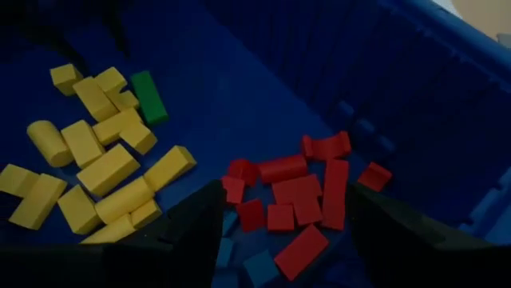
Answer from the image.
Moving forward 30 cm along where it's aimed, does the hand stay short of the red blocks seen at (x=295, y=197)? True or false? false
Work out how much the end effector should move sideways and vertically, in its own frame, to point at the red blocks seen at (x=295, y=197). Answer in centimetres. Move the gripper 3.6 cm to the right and 12.2 cm down.
